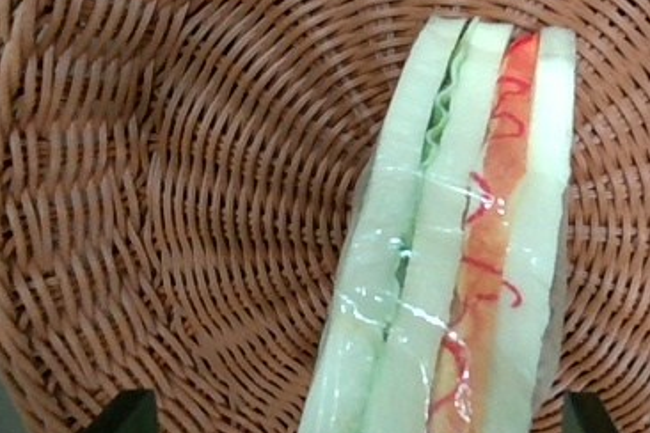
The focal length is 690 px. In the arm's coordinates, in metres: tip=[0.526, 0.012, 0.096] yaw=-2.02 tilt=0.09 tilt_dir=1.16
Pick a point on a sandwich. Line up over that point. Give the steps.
Sandwich: at (439, 314)
Spot straight below the gripper: (365, 401)
Offset right in the picture ≈ 0.018 m
Offset up in the picture ≈ 0.023 m
Picture right, in the arm's axes = (cos(yaw), sin(yaw)) = (cos(-2.02), sin(-2.02)) = (-0.434, -0.901)
Picture up, in the arm's axes = (-sin(yaw), cos(yaw)) = (0.901, -0.434)
Move = offset right × picture right + offset up × picture up = 0.018 × (-0.434, -0.901) + 0.023 × (0.901, -0.434) = (0.013, -0.026) m
New position = tip + move = (0.526, 0.012) + (0.013, -0.026) = (0.539, -0.014) m
Distance to move = √(0.013² + (-0.026)²) = 0.029 m
Lined up before moving (within 0.02 m)? 0.029 ≥ 0.02, so no
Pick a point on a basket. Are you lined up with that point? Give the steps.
Basket: at (164, 155)
Spot straight below the gripper: (365, 401)
Offset right in the picture ≈ -0.086 m
Offset up in the picture ≈ 0.049 m
Picture right, in the arm's axes = (cos(yaw), sin(yaw)) = (cos(-2.02), sin(-2.02)) = (-0.434, -0.901)
Picture up, in the arm's axes = (-sin(yaw), cos(yaw)) = (0.901, -0.434)
Move = offset right × picture right + offset up × picture up = -0.086 × (-0.434, -0.901) + 0.049 × (0.901, -0.434) = (0.081, 0.056) m
New position = tip + move = (0.526, 0.012) + (0.081, 0.056) = (0.607, 0.068) m
Distance to move = √(0.081² + 0.056²) = 0.098 m
Lined up (within 0.02 m)? 0.098 ≥ 0.02, so no
